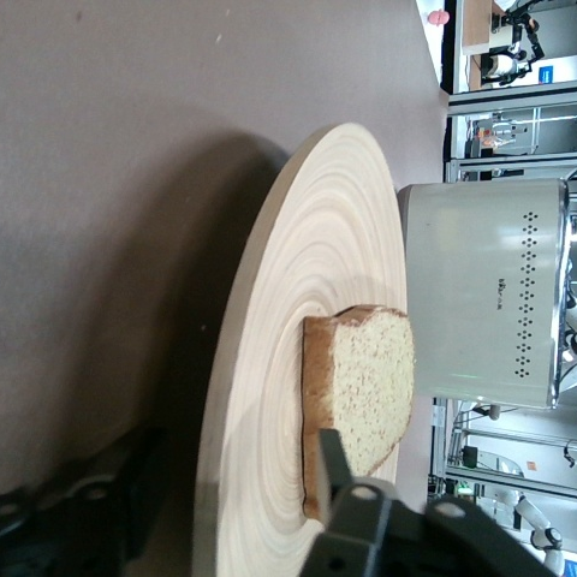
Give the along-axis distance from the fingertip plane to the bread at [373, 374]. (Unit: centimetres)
9.5 cm
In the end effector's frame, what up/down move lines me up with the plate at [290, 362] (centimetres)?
2.9 cm up
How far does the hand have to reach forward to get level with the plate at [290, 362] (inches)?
1.7 in
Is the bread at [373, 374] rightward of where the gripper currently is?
Yes
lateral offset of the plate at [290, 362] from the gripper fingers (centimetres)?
1.9 cm to the right
